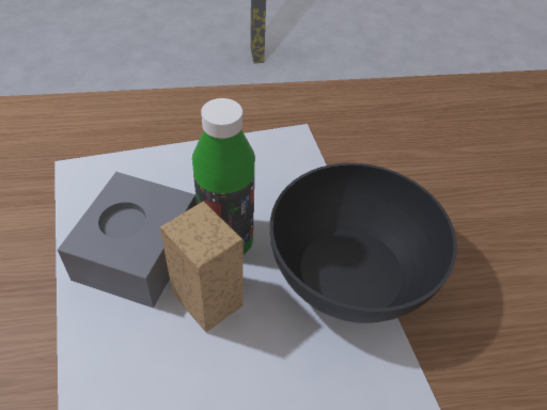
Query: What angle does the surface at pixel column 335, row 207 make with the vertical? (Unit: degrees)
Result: 32
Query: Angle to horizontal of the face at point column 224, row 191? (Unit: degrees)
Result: 90
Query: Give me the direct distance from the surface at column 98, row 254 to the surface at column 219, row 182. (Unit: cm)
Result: 12
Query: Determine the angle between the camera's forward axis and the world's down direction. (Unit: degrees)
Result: 41
